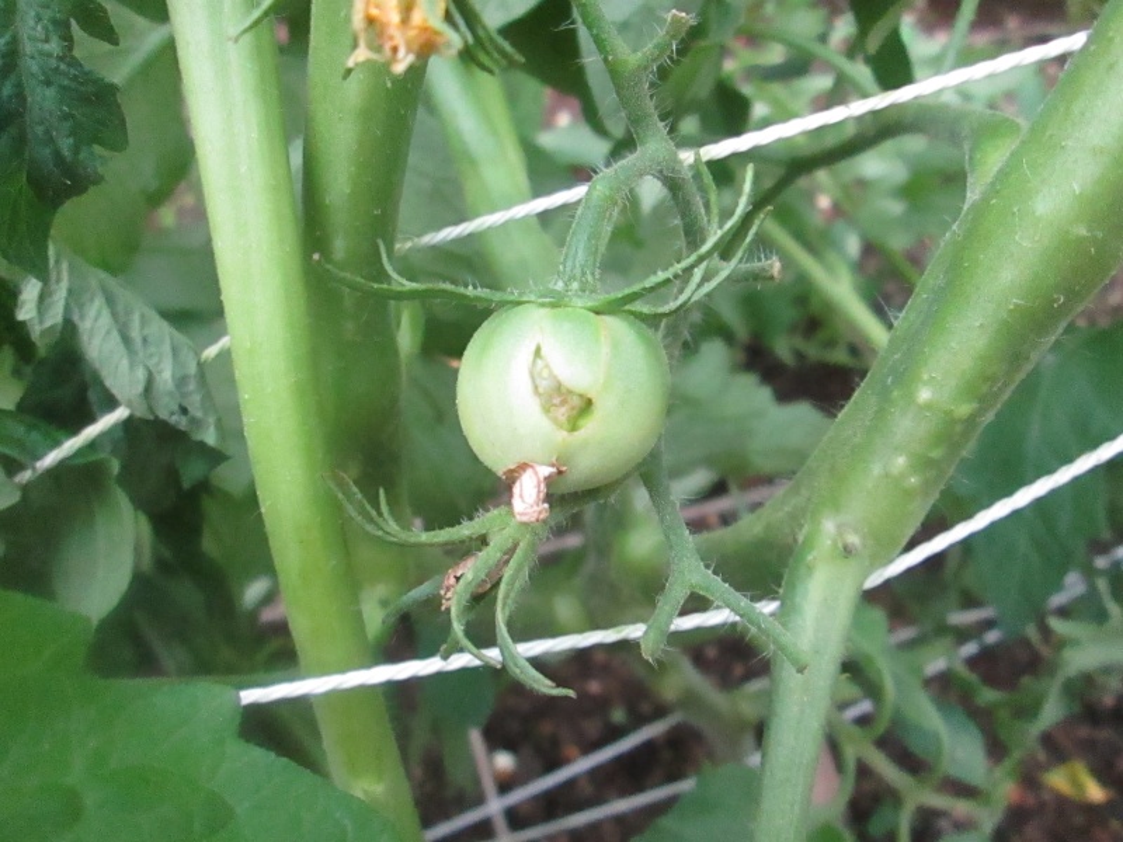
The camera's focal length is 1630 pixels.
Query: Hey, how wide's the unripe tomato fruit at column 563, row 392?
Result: Probably around 0.030 meters.
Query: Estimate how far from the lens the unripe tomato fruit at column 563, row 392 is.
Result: It's 0.228 meters away.
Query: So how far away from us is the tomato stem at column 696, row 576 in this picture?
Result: 0.257 meters from the camera.
